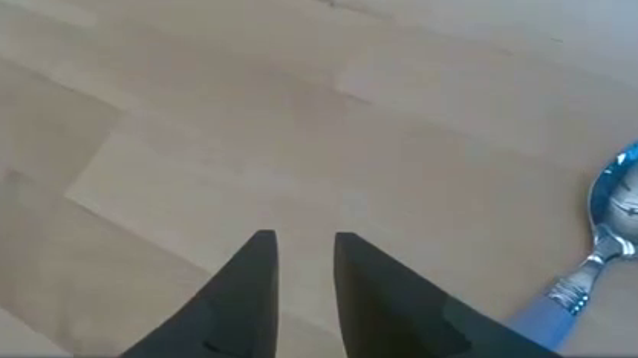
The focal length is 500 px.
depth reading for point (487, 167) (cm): 19.7
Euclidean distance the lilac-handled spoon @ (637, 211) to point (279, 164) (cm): 12.4
